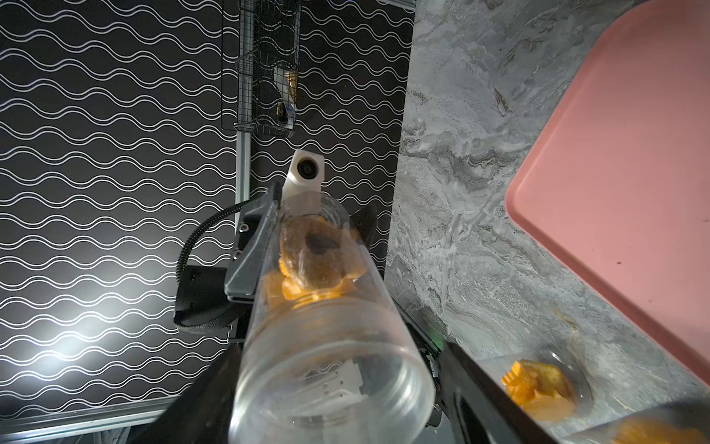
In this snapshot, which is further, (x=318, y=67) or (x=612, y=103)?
(x=318, y=67)

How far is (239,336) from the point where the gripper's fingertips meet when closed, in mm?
219

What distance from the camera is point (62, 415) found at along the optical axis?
1.881 feet

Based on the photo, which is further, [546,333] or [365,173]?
[365,173]

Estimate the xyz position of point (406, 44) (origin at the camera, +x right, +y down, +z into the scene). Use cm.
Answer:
(17.4, -44.7, 68.7)

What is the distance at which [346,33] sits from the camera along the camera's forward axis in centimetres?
63.9

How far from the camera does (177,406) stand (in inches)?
2.54

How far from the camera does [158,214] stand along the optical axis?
22.16 inches

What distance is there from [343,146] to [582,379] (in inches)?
23.60

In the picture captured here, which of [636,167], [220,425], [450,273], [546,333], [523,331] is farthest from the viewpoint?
[450,273]

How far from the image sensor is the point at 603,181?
24.9cm

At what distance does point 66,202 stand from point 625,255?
88.2 cm

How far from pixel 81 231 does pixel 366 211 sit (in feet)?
2.199

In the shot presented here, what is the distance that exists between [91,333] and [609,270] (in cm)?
91.5

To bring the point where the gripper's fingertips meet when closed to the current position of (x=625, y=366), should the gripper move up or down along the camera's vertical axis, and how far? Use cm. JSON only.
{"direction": "down", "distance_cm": 8.0}

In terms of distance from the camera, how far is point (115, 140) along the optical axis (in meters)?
0.519

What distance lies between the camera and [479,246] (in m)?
0.397

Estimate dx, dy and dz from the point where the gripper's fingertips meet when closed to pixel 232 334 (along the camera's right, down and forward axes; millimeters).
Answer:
(-122, 67, 173)

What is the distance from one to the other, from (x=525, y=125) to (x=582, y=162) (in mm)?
90

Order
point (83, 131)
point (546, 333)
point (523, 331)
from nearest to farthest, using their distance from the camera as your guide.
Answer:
1. point (546, 333)
2. point (523, 331)
3. point (83, 131)

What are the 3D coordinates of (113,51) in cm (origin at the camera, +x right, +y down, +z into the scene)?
(-46.4, -31.0, 49.8)

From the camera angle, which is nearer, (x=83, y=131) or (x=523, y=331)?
(x=523, y=331)

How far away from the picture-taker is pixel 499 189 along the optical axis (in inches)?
14.41

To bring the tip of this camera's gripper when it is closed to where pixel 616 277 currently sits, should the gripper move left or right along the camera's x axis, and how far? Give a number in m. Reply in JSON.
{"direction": "right", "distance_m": 0.261}

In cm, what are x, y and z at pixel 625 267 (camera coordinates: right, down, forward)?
(26.4, 4.4, 23.2)

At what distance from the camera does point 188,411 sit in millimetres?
63

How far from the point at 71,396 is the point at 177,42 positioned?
0.786 metres
